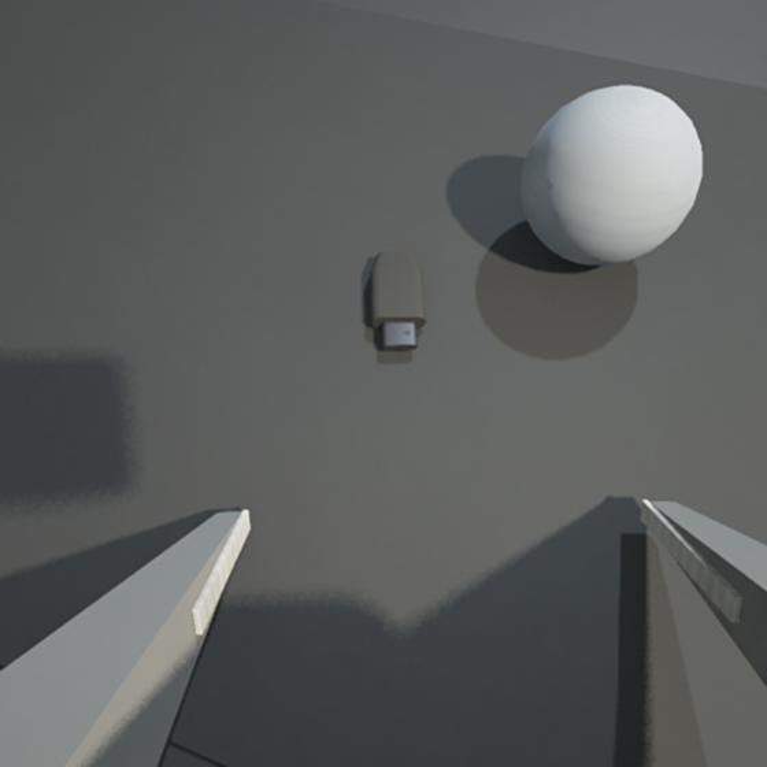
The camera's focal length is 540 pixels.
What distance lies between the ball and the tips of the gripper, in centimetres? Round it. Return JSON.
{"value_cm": 8}

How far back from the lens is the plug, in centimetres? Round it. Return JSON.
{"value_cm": 13}

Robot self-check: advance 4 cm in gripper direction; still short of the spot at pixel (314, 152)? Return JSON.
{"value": true}

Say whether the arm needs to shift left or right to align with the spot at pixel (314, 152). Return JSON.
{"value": "left"}

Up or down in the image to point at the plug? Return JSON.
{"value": "up"}

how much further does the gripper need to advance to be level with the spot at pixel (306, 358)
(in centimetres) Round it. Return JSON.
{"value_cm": 3}

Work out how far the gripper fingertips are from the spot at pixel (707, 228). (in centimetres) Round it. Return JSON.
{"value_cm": 11}

